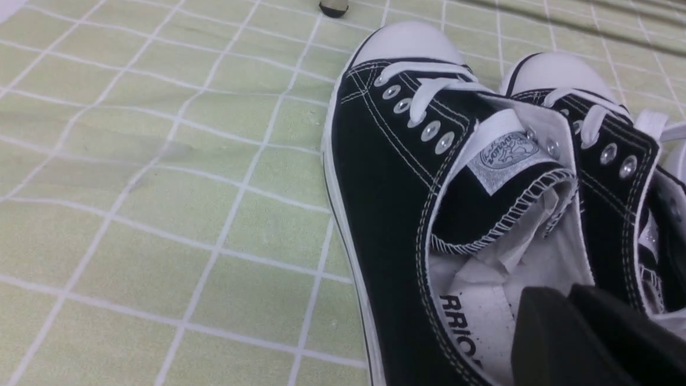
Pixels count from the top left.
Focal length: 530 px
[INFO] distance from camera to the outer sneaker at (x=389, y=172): 246 millimetres
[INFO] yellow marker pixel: not in this picture
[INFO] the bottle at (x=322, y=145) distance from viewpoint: not in the image
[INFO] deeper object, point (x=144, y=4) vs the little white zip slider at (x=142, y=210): no little white zip slider in view
